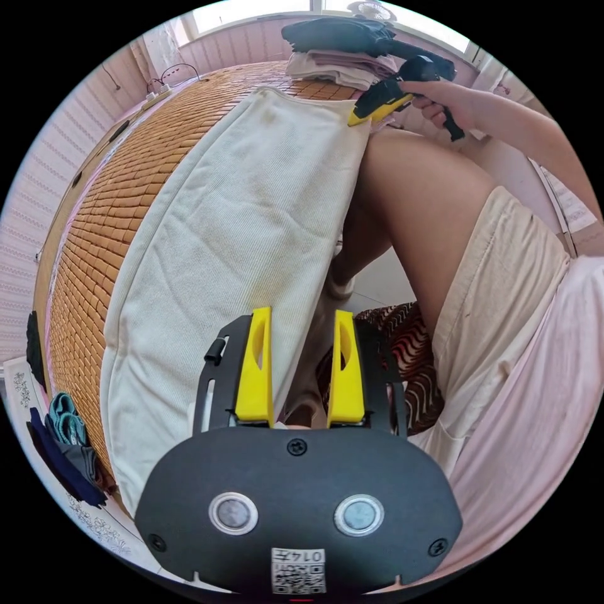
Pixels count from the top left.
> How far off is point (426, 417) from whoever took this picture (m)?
~0.202 m
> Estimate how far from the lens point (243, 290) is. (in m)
~0.178 m
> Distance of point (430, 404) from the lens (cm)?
~20.6 cm
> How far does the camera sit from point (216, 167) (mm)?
~188 mm
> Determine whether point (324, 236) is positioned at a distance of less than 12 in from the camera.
yes
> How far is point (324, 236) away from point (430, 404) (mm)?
~284 mm
